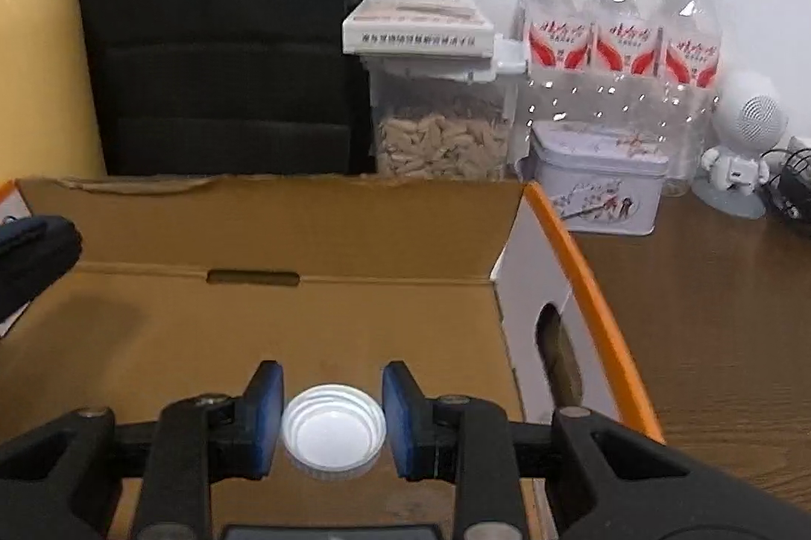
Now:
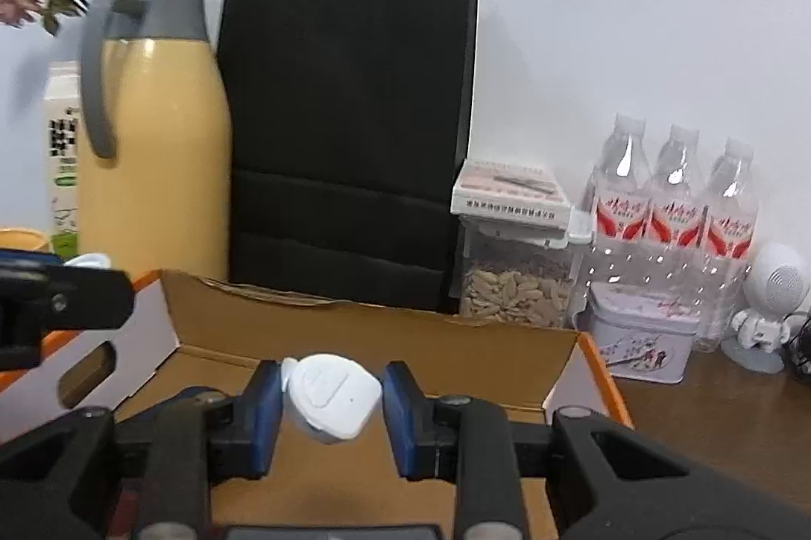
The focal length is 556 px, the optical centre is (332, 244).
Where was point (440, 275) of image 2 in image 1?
[348, 131]
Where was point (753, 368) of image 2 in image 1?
[731, 212]
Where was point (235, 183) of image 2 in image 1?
[102, 65]
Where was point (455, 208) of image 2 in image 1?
[349, 46]
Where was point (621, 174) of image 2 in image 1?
out of view
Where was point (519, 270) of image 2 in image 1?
[443, 113]
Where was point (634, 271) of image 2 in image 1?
[583, 105]
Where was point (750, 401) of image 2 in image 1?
[735, 253]
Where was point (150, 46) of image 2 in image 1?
out of view
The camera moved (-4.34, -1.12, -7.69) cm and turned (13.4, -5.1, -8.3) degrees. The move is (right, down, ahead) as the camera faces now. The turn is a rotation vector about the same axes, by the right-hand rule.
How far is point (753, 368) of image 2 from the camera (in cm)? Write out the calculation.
Same point in image 1: (731, 212)
Lens distortion: too large to triangulate
Depth ≈ 44.8 cm
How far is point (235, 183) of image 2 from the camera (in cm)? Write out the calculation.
Same point in image 1: (102, 65)
Lens distortion: too large to triangulate
Depth ≈ 54.8 cm
